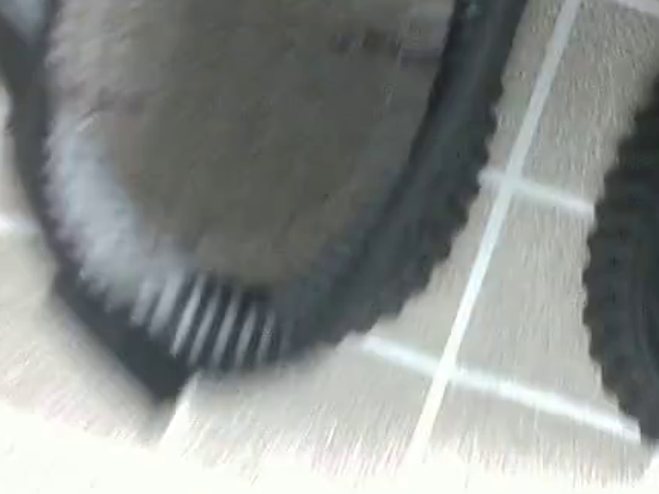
### Distance of the point at (318, 146) relative to the point at (419, 318), in centimetres? Tell me briefly.
Approximately 4.4 centimetres.

### What's the range from the camera to the point at (589, 467), in centimetres? Answer in a sentence.
It's roughly 28.7 centimetres from the lens.

### How far is the point at (490, 107) from where the picture was taken, in centimetres? Tell me briefly.
Roughly 27.8 centimetres.

### Q: distance between the point at (454, 40) and the point at (512, 269), in centimetres? Answer in a sentence.
That's roughly 4.8 centimetres.

### distance from camera to the point at (269, 75), in centimetres? Tell me briefly.
27.2 centimetres.

### what is distance between the point at (490, 107) and the point at (269, 75)
Use centimetres. Tell me briefly.
roughly 4.3 centimetres

